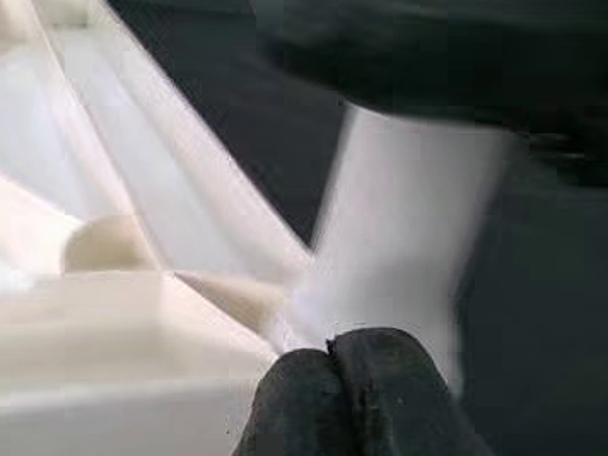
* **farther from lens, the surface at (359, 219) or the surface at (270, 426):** The surface at (359, 219)
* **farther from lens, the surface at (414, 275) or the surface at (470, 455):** The surface at (414, 275)
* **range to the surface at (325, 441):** 2.7 inches
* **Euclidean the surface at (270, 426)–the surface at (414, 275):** 3.8 inches
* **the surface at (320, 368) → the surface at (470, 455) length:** 0.9 inches
